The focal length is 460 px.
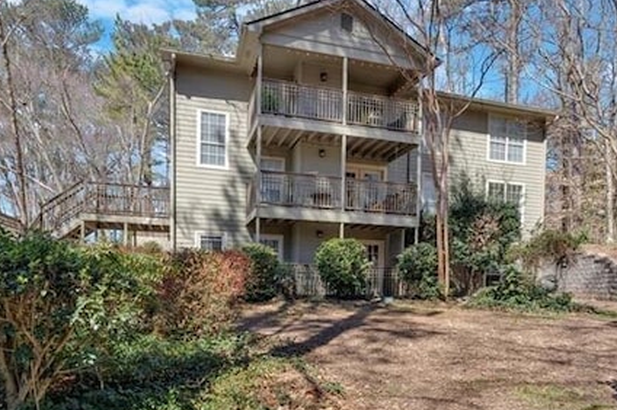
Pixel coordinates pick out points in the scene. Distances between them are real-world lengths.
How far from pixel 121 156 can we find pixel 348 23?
51.1 feet

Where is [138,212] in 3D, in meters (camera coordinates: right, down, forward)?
(-5.21, 0.26, 14.42)

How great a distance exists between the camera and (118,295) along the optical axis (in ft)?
12.6

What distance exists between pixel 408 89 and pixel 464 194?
420 cm

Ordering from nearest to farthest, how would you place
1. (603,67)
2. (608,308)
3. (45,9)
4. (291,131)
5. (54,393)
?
(54,393), (608,308), (291,131), (603,67), (45,9)

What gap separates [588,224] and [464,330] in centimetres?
2104

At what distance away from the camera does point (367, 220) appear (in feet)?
46.4

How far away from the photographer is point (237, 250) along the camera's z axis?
1209 centimetres

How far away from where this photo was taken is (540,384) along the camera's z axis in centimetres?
524

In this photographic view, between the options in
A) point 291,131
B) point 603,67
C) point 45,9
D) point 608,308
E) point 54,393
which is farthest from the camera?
point 45,9

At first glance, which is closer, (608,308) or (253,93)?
(608,308)

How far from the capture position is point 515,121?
17533 mm

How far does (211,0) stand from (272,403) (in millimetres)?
25161

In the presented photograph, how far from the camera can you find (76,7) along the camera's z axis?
80.0ft

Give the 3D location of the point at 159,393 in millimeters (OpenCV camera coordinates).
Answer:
(-1462, 1854, 4518)

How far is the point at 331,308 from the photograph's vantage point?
1077 centimetres

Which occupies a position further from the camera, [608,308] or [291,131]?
[291,131]

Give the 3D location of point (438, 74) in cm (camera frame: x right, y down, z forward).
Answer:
(478, -475, 1714)

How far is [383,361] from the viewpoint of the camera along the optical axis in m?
6.10

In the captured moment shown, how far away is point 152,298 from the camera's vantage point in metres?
4.35

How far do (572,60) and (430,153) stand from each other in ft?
19.1

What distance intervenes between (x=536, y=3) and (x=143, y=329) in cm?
1240

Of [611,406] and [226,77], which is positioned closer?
[611,406]
